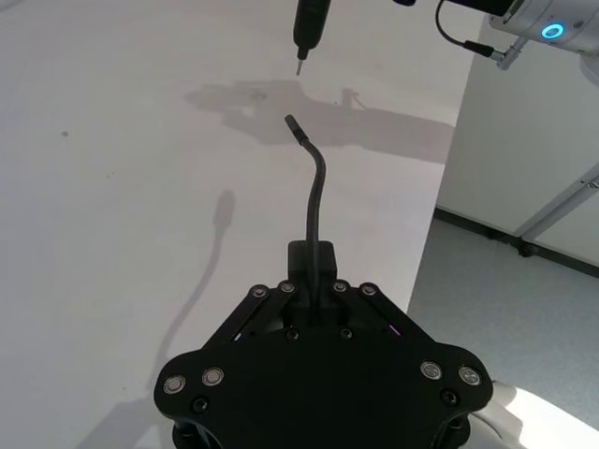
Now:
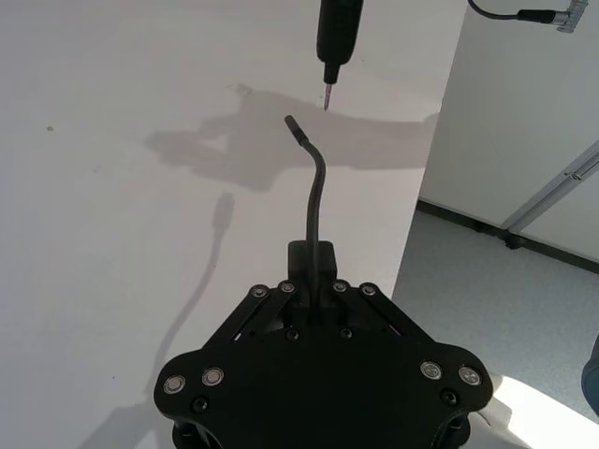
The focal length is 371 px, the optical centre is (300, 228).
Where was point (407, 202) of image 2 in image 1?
[424, 208]
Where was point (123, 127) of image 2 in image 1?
[138, 130]
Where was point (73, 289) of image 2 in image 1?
[86, 293]
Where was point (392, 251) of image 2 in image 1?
[408, 260]
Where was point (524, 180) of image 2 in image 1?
[539, 187]
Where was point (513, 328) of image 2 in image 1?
[525, 338]
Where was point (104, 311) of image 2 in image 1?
[116, 315]
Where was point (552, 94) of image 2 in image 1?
[570, 100]
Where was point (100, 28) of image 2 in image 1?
[117, 31]
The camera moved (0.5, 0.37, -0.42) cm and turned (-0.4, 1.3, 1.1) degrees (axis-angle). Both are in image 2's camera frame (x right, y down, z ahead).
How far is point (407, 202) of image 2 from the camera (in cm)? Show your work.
Match in image 1: (424, 208)
Lens distortion: small
Corrected for the turn = (424, 208) rotated by (0.4, -1.3, -1.1) degrees = (414, 203)
Shift in x = 414 - 407 = 7 px, too small to triangulate
Estimated depth ≈ 33.3 cm
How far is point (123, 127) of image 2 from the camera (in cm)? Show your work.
Match in image 1: (138, 130)
Lens distortion: small
Corrected for the turn = (138, 130) rotated by (0.4, -1.3, -1.1) degrees = (126, 129)
Shift in x = 126 - 123 = 3 px, too small to triangulate
Estimated depth ≈ 33.8 cm
